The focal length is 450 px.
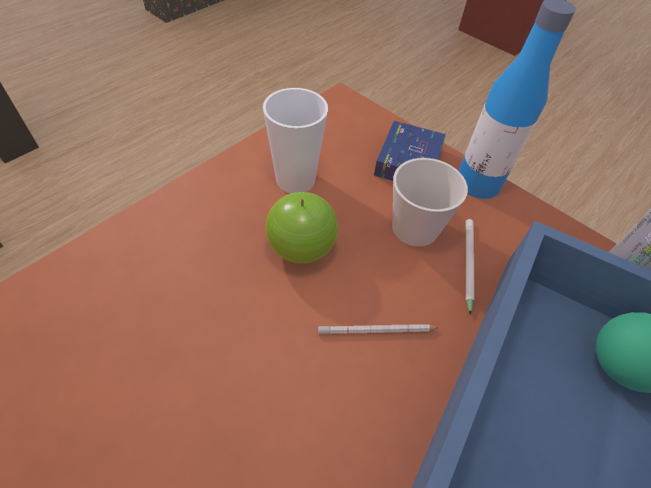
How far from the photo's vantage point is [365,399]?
41.9 centimetres

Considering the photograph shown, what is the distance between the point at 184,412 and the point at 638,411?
0.42 m

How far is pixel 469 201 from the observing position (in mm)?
579

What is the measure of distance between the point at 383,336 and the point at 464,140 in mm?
1755

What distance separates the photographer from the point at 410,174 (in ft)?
1.70

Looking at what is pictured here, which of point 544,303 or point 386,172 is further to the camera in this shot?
point 386,172

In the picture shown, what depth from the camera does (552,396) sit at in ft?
1.40

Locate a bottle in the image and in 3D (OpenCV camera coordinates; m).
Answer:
(514, 104), at (0.199, -0.147, 0.472)

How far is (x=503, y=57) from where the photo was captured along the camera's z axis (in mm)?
2464

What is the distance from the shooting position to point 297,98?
1.718 ft

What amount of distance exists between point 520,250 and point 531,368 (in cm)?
11.8

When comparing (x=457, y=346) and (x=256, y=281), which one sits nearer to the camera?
(x=457, y=346)

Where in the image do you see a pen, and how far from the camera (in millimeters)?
[469, 265], 507 millimeters

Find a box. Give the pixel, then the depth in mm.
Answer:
(407,147), 594 mm

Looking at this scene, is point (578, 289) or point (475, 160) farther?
point (475, 160)

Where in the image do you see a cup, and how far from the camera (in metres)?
[426, 192], 0.538 metres

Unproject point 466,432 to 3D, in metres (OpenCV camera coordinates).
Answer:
(0.105, 0.140, 0.333)

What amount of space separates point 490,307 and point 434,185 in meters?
0.15

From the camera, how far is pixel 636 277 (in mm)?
431

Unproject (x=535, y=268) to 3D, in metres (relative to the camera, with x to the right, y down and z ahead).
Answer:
(0.229, 0.027, 0.491)

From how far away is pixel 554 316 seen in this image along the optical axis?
47.9 centimetres
